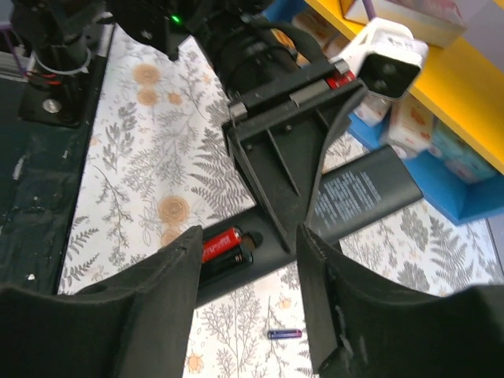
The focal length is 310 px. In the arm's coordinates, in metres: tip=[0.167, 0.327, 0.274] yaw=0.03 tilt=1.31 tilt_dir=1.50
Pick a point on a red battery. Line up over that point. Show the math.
Red battery: at (226, 240)
Spot straight below the gripper: (222, 255)
Offset right in the image ≈ 0.001 m
Offset up in the image ≈ 0.008 m
Image right, in the arm's axes = (cos(yaw), sin(yaw)) = (cos(0.03), sin(0.03)) = (1.000, 0.030)
Image up, in the arm's axes = (-sin(yaw), cos(yaw)) = (-0.030, 1.000)
Move = offset right × image right + offset up × image up = 0.001 × (1.000, 0.030) + 0.008 × (-0.030, 1.000) = (0.001, 0.008) m
New position = tip + move = (0.167, 0.327) + (0.001, 0.008) = (0.168, 0.335) m
Distance to move = √(0.001² + 0.008²) = 0.008 m
Already lined up (within 0.02 m)? 0.008 < 0.02, so yes
